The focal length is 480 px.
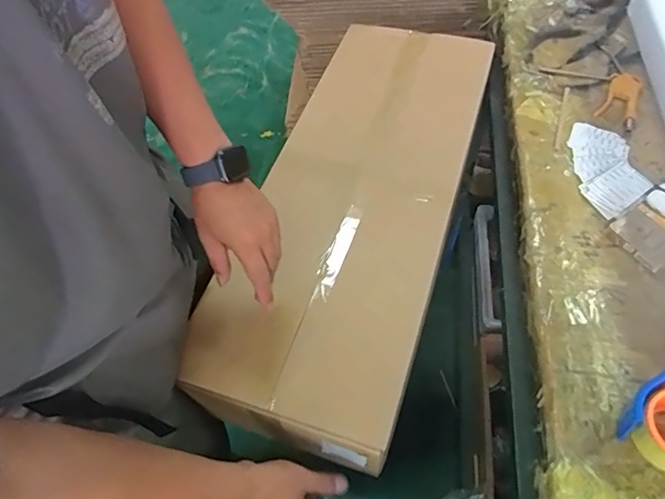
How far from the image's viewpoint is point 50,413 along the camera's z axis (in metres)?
0.446

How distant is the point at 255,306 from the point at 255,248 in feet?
0.476

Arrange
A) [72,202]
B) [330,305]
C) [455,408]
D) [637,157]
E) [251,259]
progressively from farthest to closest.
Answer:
[455,408] → [637,157] → [330,305] → [251,259] → [72,202]

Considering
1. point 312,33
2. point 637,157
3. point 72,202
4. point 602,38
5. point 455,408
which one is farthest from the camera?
point 455,408

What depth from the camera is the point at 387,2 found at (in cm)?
109.6

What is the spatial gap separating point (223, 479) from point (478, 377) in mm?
931

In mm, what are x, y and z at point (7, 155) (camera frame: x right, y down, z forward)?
(-169, -49, 255)

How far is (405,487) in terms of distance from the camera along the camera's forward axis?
1246mm

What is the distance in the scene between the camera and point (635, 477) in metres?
0.522

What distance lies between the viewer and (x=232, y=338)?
0.636 meters

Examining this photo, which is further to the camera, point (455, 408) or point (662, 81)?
point (455, 408)

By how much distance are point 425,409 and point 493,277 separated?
423 mm

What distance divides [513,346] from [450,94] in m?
0.464

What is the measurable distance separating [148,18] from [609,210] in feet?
2.179

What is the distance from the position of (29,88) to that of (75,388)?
30.7 centimetres

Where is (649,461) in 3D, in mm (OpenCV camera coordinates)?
(358, 240, 535)

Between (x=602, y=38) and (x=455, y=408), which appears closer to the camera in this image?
(x=602, y=38)

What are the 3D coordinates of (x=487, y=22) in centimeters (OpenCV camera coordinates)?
(35.5, -51.8, 107.6)

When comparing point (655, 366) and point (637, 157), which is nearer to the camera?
point (655, 366)

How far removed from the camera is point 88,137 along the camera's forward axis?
30.9 cm

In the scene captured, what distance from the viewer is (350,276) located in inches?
27.04

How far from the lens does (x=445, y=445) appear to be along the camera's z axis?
1.284 m

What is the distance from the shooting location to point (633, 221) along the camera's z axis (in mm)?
683
